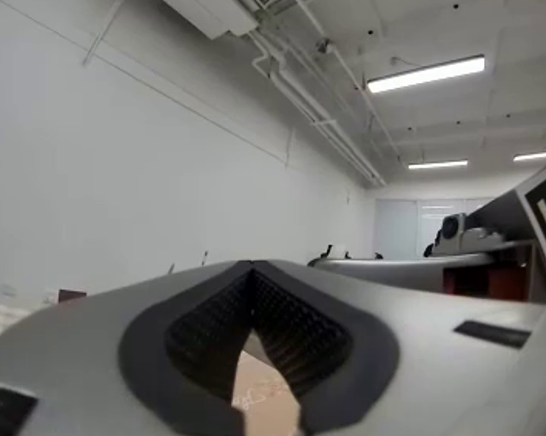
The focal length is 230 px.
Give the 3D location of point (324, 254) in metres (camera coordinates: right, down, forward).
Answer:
(0.773, 0.569, 3.625)

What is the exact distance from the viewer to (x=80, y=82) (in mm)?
1068

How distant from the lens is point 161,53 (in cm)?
144.8

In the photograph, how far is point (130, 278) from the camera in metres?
1.632

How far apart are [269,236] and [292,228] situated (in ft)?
1.492

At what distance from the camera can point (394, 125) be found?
360.7 centimetres

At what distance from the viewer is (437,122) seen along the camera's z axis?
325.6 cm

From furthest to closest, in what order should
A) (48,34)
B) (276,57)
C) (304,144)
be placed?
1. (304,144)
2. (276,57)
3. (48,34)

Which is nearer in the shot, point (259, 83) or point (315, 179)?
point (259, 83)

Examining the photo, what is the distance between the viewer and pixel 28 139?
0.923 metres

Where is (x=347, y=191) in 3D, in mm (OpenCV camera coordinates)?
(1456, -469, 4502)

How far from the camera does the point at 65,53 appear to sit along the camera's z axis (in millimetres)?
918

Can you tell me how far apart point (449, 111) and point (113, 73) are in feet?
14.158

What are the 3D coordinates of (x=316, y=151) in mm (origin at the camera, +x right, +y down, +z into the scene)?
(693, -993, 3473)

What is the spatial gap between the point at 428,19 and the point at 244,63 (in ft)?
6.700

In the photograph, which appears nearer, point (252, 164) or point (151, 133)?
point (151, 133)

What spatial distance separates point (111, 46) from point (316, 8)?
77.55 inches

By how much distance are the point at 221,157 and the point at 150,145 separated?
712 mm

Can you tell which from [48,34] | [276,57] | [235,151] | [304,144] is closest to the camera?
[48,34]

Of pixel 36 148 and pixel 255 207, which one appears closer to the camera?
pixel 36 148

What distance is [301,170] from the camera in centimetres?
317.3

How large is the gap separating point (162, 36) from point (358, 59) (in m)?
2.244

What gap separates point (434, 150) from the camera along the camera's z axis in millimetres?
4136
